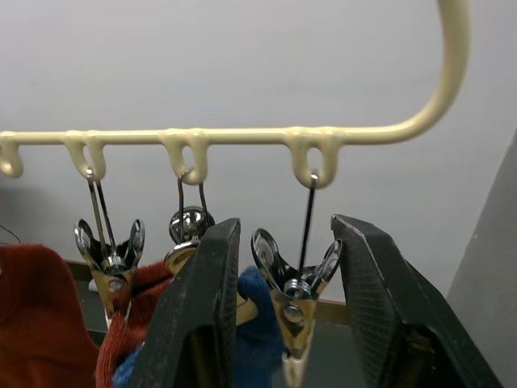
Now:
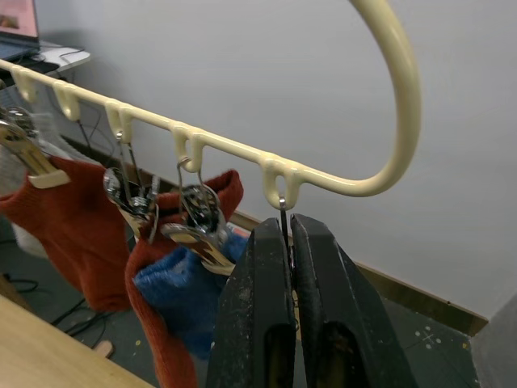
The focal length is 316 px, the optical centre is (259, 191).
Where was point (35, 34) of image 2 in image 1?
out of view
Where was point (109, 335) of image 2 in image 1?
out of view
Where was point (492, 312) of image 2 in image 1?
hidden
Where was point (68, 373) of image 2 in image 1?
out of view
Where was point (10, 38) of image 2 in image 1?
out of view
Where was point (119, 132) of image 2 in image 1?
moved
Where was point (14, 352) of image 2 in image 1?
out of view
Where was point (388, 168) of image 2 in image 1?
moved
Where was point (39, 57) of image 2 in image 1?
out of view
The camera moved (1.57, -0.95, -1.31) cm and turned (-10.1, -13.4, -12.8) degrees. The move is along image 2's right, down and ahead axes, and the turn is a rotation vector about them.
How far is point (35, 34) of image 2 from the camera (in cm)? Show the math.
Match in image 1: out of view, so can't triangulate
Depth ~ 94.7 cm
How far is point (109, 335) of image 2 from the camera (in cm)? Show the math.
Match in image 1: out of view, so can't triangulate
Depth ~ 93.8 cm
